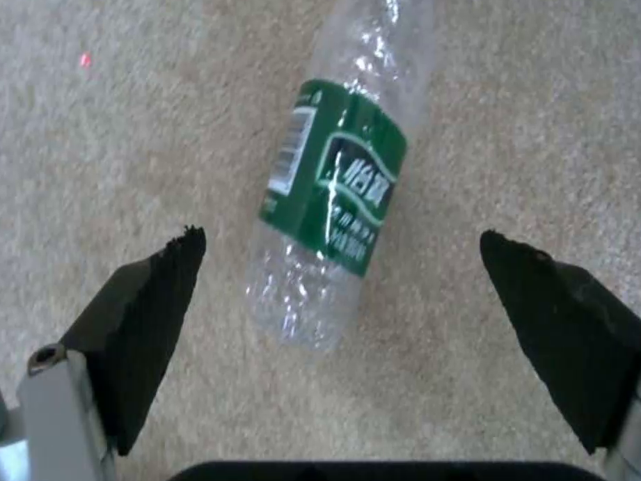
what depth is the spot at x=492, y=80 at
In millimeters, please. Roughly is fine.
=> 203 millimeters
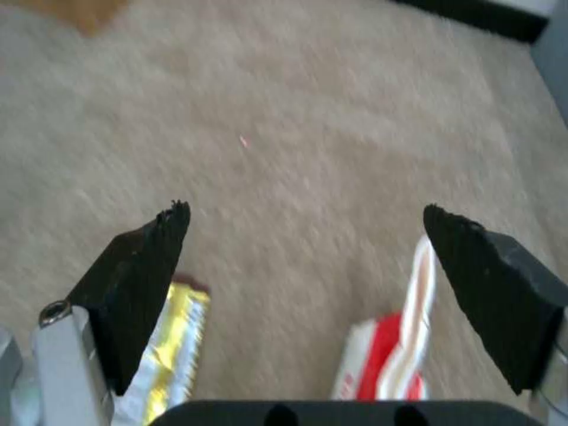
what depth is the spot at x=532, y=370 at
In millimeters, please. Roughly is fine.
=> 74 millimeters
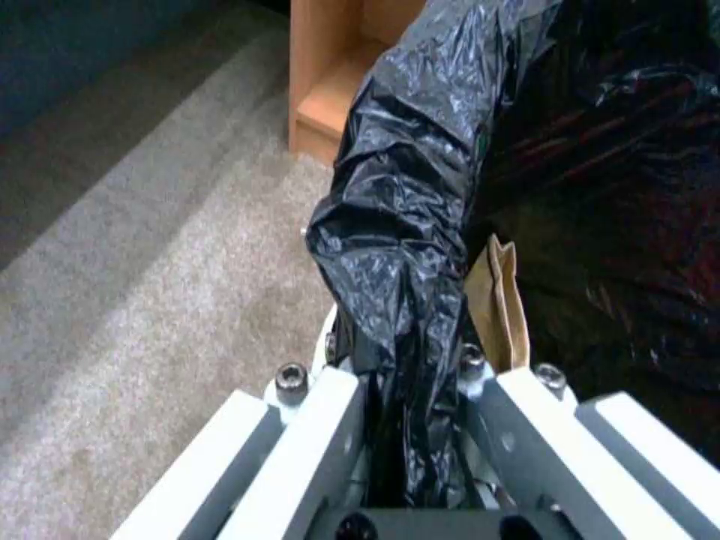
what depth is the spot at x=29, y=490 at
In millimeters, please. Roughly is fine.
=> 354 millimeters
